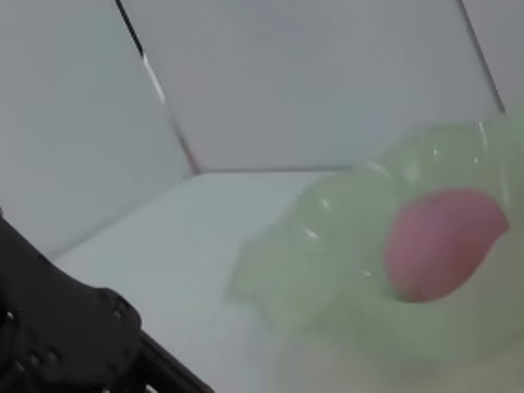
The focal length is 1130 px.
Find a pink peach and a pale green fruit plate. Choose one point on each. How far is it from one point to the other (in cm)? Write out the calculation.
Pink peach: at (442, 240), depth: about 55.0 cm
Pale green fruit plate: at (332, 272), depth: about 59.8 cm
Offset in the image plane: about 5.8 cm
Depth offset = 59.8 - 55.0 = 4.8 cm
Total distance = sqrt(offset in the image plane^2 + depth offset^2) = sqrt(5.8^2 + 4.8^2) = 7.5 cm
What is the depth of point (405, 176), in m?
0.639
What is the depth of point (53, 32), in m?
0.954
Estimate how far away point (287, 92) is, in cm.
86.1
